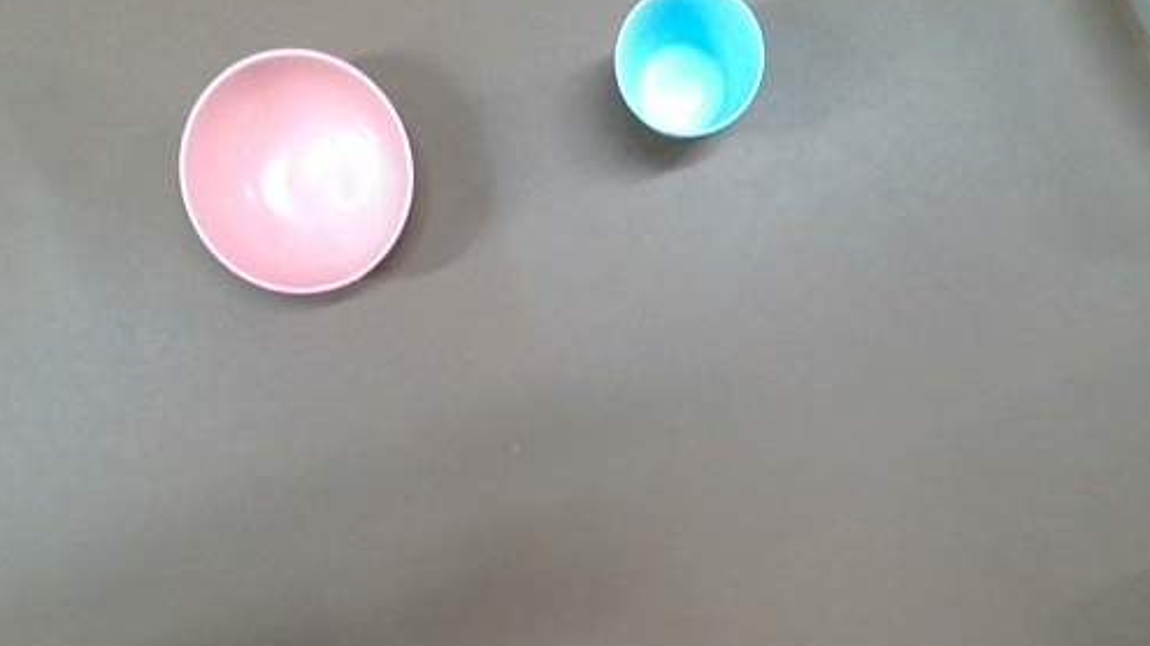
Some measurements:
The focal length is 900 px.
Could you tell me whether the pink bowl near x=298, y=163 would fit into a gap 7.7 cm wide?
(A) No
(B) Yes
(A) No

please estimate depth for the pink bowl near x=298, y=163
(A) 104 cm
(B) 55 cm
(B) 55 cm

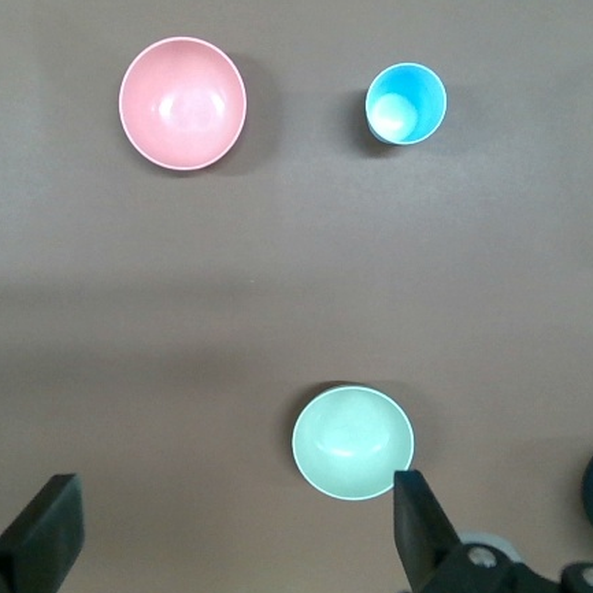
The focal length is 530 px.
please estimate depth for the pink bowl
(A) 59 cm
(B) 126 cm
(A) 59 cm

